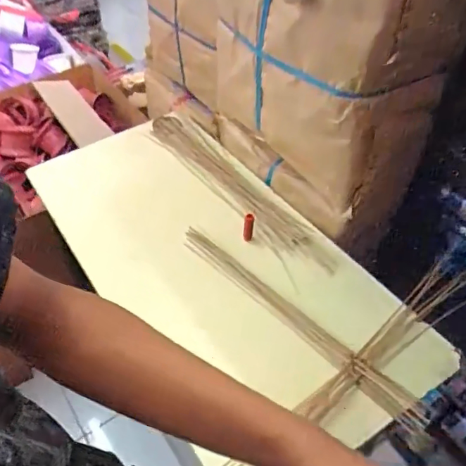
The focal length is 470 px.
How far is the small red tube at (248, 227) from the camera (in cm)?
82.9
